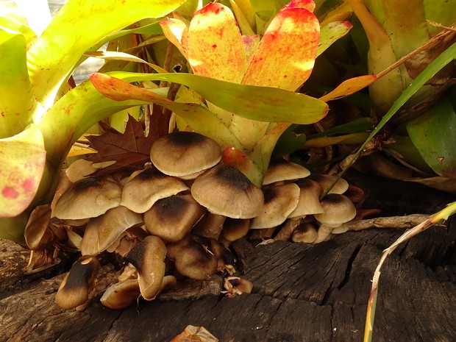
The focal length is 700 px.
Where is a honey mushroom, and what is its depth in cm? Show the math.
Position in the image: (184, 154)
Endpoints: (150, 155), (221, 153)
Size in the image = √((221 - 150)² + (155 - 153)²) = 71 px
True size ≈ 6.1 cm
Distance from the camera = focal length · true size / size in the image = 700 · 6.1 / 71 = 60.1 cm
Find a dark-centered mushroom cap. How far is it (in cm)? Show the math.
Position in the image: (228, 193)
Endpoints: (195, 181), (262, 205)
Size in the image = √((262 - 195)² + (205 - 181)²) = 71 px
True size ≈ 6.0 cm
Distance from the camera = focal length · true size / size in the image = 700 · 6.0 / 71 = 59.2 cm
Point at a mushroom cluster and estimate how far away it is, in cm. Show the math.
Position in the image: (184, 218)
Endpoints: (48, 244), (348, 184)
Size in the image = √((348 - 48)² + (244 - 184)²) = 306 px
True size ≈ 26.5 cm
Distance from the camera = focal length · true size / size in the image = 700 · 26.5 / 306 = 60.6 cm
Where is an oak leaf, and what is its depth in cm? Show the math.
Position in the image: (121, 148)
Endpoints: (87, 159), (152, 138)
Size in the image = √((152 - 87)² + (159 - 138)²) = 68 px
True size ≈ 6.4 cm
Distance from the camera = focal length · true size / size in the image = 700 · 6.4 / 68 = 65.9 cm
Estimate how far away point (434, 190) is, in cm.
77.4
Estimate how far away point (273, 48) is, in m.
0.545
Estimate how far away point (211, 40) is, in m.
0.554
